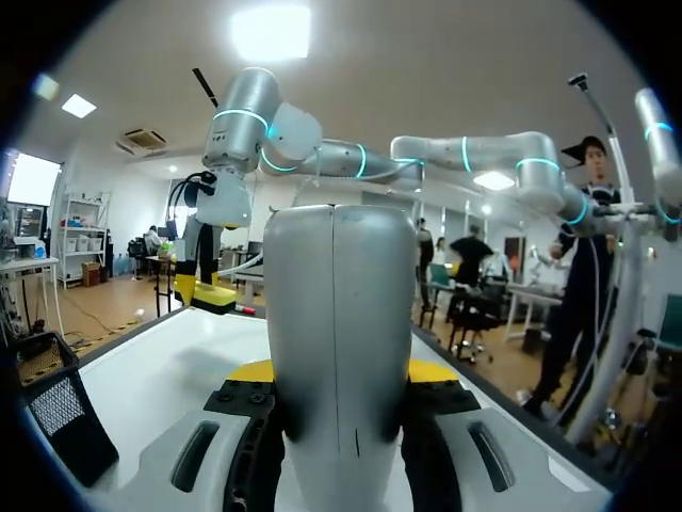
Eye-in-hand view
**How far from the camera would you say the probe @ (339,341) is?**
6.6 centimeters

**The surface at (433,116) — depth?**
209.5 centimeters

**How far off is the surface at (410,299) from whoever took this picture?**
7.6 centimeters

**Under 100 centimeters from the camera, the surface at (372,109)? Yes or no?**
no

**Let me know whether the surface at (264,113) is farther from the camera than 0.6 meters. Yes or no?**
no

